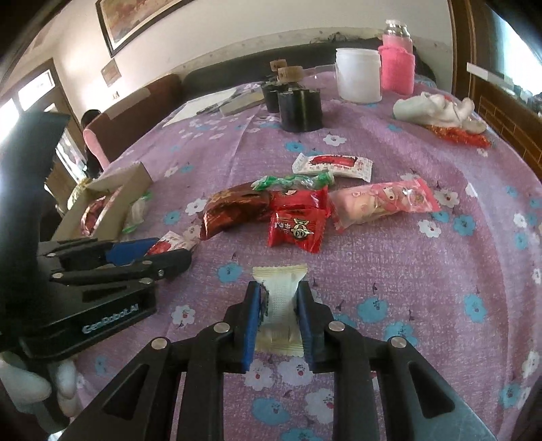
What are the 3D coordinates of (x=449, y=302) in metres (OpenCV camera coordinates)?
(0.113, 0.045, 0.095)

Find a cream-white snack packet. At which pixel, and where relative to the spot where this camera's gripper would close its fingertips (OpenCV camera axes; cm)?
(280, 302), offset (0.1, 0.0, -2.2)

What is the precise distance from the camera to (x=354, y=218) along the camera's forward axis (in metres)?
0.141

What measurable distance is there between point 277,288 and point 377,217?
91 mm

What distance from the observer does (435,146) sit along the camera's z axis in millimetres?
180

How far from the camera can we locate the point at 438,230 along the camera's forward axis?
0.128 m

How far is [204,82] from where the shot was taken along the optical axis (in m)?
1.205

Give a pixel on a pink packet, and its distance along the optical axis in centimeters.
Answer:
(382,201), 13.7 centimeters

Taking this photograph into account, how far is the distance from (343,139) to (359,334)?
21.6cm

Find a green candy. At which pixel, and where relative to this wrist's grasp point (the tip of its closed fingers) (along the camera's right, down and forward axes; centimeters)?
[291,181], offset (1.1, -8.0, 4.1)

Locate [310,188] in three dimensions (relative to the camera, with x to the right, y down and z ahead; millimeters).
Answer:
(29, -38, 170)

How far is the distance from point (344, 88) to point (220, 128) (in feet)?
0.771

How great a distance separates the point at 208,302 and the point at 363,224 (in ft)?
0.413

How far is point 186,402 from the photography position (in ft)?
0.130

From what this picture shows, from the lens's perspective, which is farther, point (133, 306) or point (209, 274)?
point (209, 274)

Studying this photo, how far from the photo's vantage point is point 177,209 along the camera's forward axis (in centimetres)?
20.7

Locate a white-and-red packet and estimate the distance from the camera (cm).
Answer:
[333,166], 17.9 cm

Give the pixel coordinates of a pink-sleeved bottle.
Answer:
(396, 64)

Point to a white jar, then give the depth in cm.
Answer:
(358,74), 25.6 cm

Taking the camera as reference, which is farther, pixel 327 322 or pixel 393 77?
pixel 393 77

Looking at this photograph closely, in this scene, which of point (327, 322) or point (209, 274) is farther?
point (209, 274)

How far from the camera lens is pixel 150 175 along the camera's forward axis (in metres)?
0.279

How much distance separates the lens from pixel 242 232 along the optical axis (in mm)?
167
